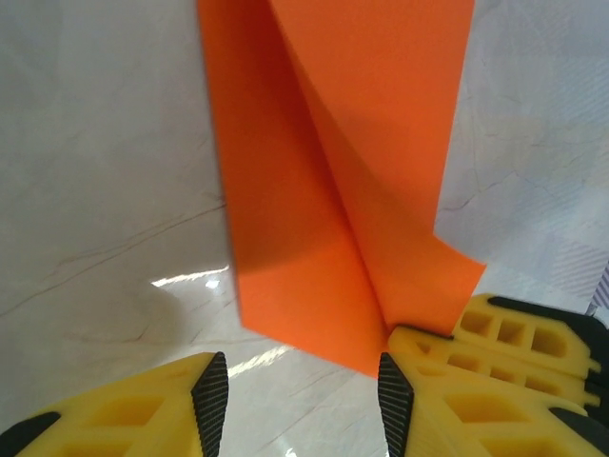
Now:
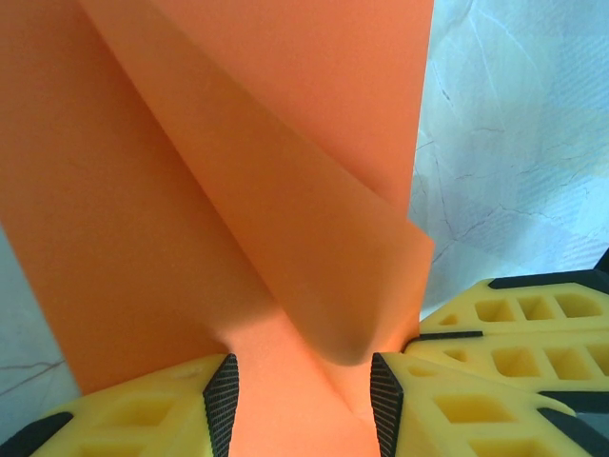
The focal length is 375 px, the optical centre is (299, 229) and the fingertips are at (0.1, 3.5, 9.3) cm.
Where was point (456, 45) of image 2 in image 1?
[492, 23]
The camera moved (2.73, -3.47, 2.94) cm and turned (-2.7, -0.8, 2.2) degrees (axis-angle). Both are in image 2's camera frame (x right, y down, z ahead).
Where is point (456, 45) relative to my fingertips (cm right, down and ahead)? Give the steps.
Match in image 1: (492, 23)
Lens distortion: small
Corrected for the turn = (492, 23) rotated by (2.7, 0.8, -2.2) degrees = (496, -10)
Disparity in y = -10 - 45 = -55 px
Pixels from centre = -10 - 229 = -239 px
Depth = (focal length × move down - pixels from centre × move ahead) / disparity = (375 × (-3.47) - (-239) × 2.94) / (-55) = (-1301.25 - (-702.66)) / (-55) = -598.59 / (-55) = 10.9 cm
Right of the camera = (x - centre x) × depth / focal length = (456 - 299) × 10.9 / 375 = 4.6 cm
Down from the camera = (y - centre y) × depth / focal length = (45 - 229) × 10.9 / 375 = -5.3 cm
From the fingertips = (right, down, depth) - fingertips = (4.6, -5.3, 10.9) - (0.1, 3.5, 9.3) = (4.5, -8.8, 1.6) cm
If I closed now, would that point be between the fingertips? no
